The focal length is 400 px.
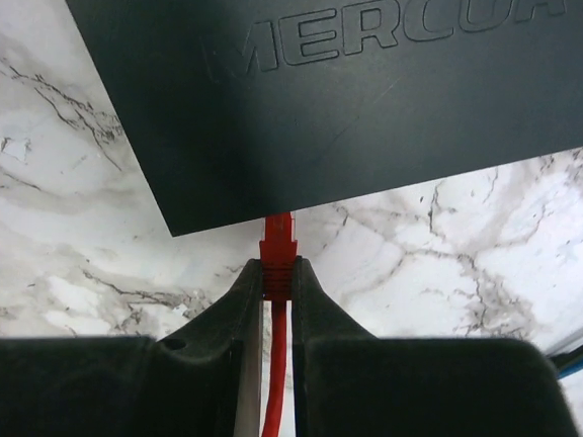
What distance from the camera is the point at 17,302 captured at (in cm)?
16.2

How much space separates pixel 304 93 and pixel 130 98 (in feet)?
0.138

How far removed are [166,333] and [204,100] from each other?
13.2 centimetres

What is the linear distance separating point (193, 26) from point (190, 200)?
0.047 m

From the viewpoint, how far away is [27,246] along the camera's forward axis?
146mm

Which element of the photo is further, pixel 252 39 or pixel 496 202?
pixel 496 202

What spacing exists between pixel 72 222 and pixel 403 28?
0.125 m

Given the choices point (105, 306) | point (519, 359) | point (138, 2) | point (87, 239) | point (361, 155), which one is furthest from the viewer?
point (105, 306)

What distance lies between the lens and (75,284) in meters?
0.161

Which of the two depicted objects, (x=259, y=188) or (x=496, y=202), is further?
(x=496, y=202)

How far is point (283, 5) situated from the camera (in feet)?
0.284

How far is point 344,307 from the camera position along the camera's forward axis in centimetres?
20.2

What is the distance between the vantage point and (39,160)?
12.6cm

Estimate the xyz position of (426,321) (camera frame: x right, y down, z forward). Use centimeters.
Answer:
(7.7, 5.8, 22.4)

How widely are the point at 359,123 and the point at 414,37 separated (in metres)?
0.025

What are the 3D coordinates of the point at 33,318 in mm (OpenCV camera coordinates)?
(-110, 42, 169)

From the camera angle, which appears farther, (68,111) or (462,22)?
(68,111)

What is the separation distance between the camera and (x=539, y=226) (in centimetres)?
18.8

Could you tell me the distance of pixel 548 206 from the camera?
0.594ft

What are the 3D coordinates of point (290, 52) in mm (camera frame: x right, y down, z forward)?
(0, -39, 93)

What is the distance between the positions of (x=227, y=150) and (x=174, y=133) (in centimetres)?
1.4

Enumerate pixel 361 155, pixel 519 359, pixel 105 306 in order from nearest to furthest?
1. pixel 519 359
2. pixel 361 155
3. pixel 105 306

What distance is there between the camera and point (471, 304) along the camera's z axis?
22.2 cm
